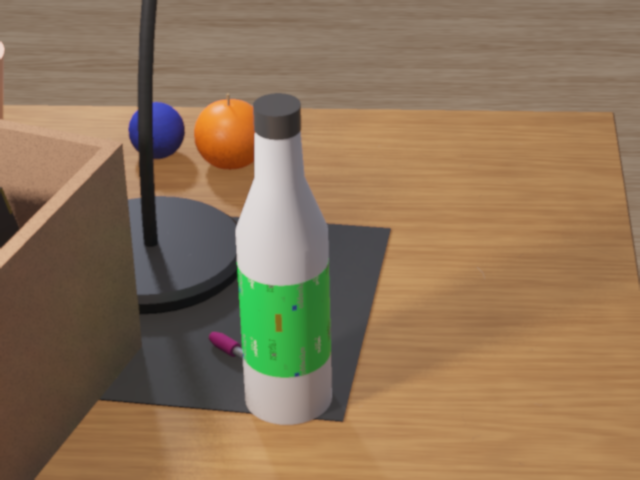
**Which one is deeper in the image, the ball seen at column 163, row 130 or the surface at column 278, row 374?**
ball seen at column 163, row 130

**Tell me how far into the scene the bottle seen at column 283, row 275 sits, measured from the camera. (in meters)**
1.134

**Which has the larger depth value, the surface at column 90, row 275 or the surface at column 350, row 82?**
surface at column 350, row 82

